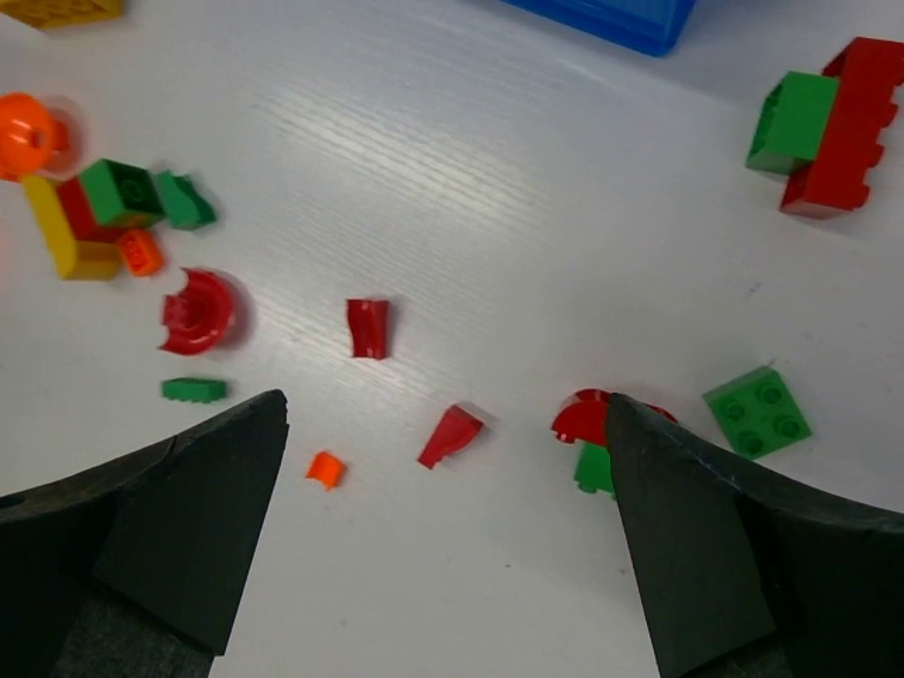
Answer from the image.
For someone standing behind the camera and facing the same way, is the green brick seen at (754, 408) to their left or right of the yellow curved lego seen at (79, 260)? Format: JSON
Answer: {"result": "right"}
If the robot pushed the yellow curved lego seen at (79, 260) sideways toward the green brick seen at (754, 408), would it push to the left or right, as seen by the camera? Format: JSON
Answer: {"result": "right"}
